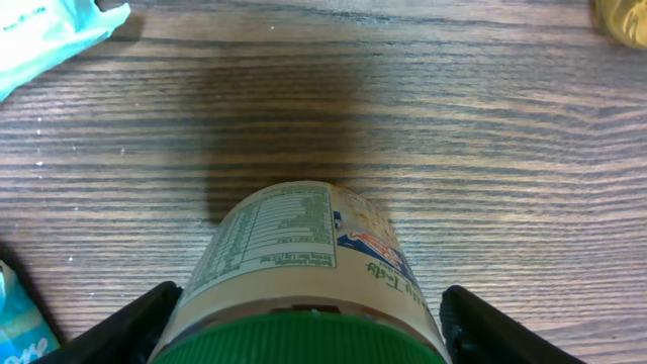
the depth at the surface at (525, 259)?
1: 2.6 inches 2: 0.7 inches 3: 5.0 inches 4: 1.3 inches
3

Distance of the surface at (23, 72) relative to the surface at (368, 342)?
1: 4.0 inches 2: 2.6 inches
1

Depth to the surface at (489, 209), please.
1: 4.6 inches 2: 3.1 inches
1

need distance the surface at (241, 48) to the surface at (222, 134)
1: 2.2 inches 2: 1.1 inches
2

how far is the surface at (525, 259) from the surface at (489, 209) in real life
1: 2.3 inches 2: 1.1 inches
2

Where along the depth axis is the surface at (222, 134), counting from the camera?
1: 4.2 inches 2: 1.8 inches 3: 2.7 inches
1

